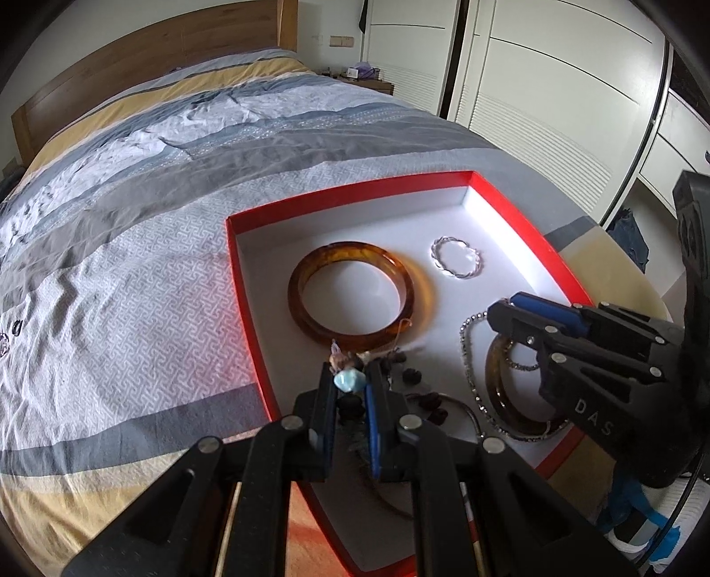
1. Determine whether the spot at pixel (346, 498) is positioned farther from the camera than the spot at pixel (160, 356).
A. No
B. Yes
A
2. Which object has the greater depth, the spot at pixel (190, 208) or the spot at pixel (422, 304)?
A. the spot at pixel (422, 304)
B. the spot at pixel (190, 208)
B
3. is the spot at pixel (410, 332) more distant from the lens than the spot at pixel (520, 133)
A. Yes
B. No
B
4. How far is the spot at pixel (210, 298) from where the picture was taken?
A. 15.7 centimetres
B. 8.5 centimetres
A
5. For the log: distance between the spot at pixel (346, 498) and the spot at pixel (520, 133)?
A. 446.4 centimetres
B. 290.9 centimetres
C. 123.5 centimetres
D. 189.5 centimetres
C
